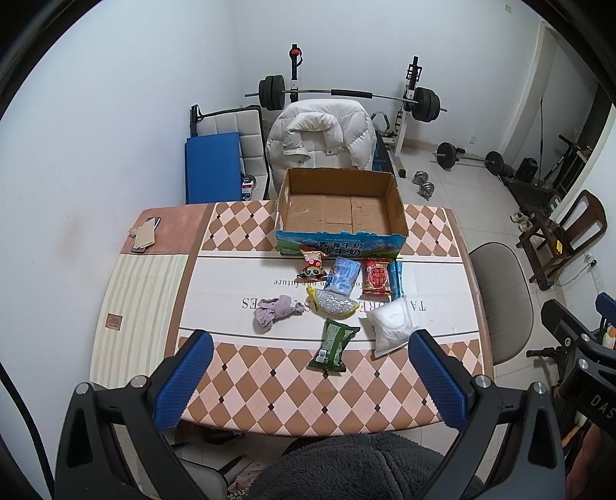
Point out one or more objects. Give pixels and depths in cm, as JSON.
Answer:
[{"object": "pale blue packet", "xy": [343, 275], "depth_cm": 57.6}, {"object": "white pouch", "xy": [391, 321], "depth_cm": 48.4}, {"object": "crumpled purple cloth", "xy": [275, 313], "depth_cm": 52.5}, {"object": "panda snack bag", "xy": [314, 263], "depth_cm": 57.6}, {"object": "worktop", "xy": [135, 292], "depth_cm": 57.8}, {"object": "green packet", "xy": [333, 344], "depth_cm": 47.8}]

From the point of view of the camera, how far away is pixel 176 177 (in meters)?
0.973

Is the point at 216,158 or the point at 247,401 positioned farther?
the point at 216,158

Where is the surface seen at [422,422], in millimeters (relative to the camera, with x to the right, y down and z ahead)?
(258, 370, 408)

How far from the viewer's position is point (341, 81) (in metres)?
1.629

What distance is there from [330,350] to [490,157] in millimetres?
3010

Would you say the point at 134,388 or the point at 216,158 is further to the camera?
the point at 216,158

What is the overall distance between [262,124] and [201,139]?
1.082 feet

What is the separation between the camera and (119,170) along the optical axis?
580 millimetres

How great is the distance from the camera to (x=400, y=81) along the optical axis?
61.56 inches

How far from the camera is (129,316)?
53.6 cm

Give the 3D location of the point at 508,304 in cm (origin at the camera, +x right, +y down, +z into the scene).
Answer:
(55.1, 11.9, 48.0)

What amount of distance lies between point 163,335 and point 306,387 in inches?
15.52

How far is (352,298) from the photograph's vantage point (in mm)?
579

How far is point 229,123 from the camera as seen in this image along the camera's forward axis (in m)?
1.038

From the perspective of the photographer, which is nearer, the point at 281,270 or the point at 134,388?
the point at 134,388

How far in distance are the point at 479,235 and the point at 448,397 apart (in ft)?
6.675

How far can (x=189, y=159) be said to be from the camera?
3.348 feet
